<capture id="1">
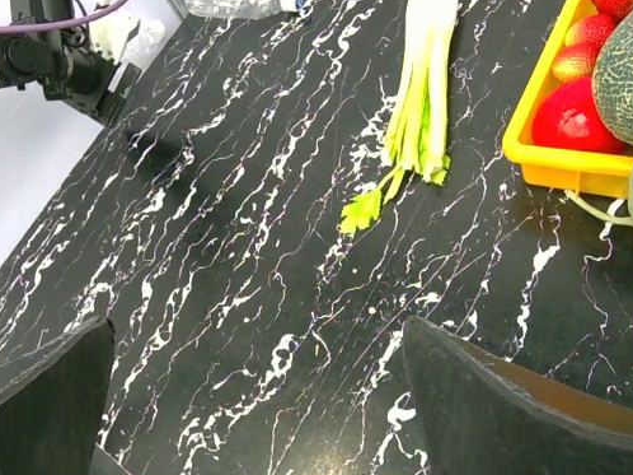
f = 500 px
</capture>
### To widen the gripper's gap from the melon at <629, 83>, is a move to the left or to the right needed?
left

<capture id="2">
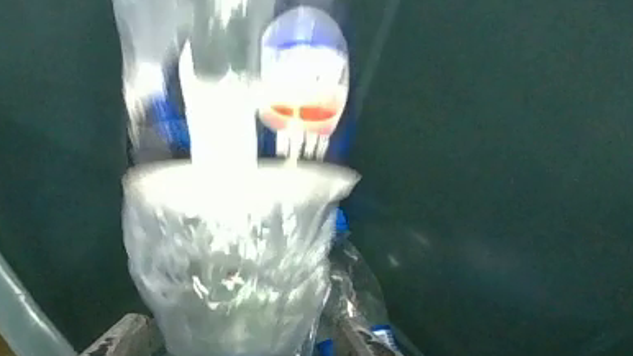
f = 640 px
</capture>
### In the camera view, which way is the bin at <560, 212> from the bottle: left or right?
right

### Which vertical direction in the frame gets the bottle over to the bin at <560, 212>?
up

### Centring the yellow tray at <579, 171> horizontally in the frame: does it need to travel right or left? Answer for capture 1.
left

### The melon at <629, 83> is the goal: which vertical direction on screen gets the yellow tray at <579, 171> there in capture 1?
up

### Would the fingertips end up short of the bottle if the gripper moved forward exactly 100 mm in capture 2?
Yes.

